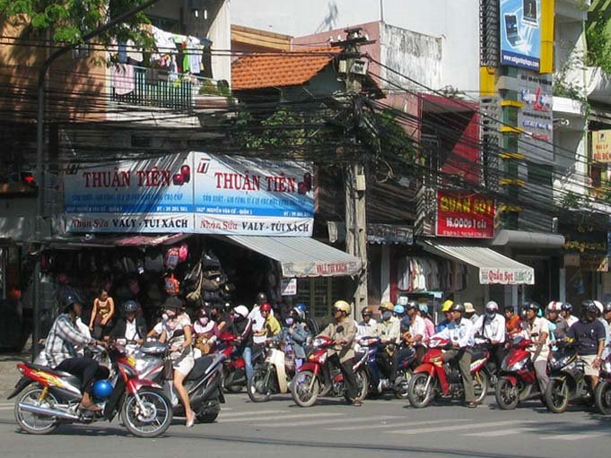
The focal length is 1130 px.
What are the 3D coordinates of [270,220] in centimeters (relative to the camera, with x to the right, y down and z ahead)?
(-76, -18, 2449)

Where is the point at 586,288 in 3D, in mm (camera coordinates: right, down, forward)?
(9353, 1972, 37539)

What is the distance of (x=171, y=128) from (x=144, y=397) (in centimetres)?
1288

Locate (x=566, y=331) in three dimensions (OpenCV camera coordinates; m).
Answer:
(4.22, 1.65, 18.24)

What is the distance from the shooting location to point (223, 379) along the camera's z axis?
19565mm

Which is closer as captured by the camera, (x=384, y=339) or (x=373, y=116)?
(x=384, y=339)

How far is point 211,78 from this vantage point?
2651 cm

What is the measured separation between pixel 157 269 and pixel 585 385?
30.0 ft

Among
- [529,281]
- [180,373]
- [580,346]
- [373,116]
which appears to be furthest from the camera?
[529,281]

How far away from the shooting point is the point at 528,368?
17483 millimetres

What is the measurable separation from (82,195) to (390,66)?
8820mm

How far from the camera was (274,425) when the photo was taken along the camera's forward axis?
14766 mm

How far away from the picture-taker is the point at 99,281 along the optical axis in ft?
75.9

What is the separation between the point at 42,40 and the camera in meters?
23.5

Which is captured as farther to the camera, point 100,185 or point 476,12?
point 476,12

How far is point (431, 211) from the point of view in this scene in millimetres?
28594

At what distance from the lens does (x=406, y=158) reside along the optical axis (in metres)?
26.8

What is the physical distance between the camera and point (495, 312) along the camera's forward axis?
60.2ft

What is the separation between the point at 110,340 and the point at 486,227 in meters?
18.9

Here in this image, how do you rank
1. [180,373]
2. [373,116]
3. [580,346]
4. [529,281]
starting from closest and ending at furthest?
[180,373], [580,346], [373,116], [529,281]

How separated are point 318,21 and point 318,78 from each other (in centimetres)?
542

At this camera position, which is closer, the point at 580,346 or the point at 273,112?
the point at 580,346

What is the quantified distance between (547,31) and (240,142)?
38.9 ft
